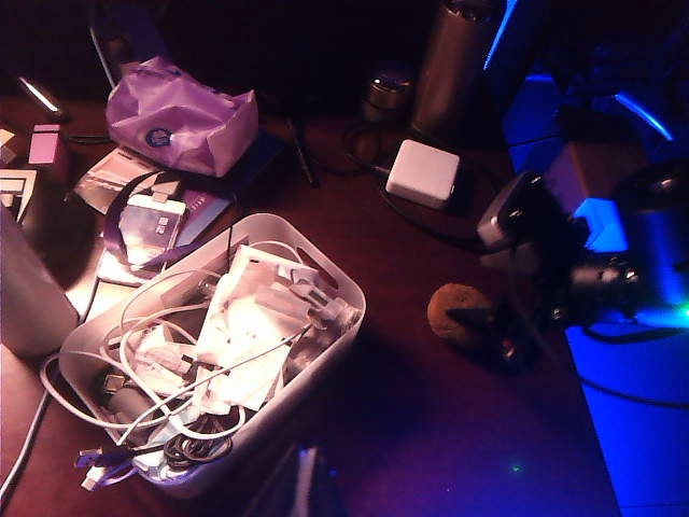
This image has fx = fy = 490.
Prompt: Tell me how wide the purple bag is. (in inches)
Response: 4

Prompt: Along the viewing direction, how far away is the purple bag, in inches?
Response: 21

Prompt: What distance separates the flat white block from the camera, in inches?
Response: 24

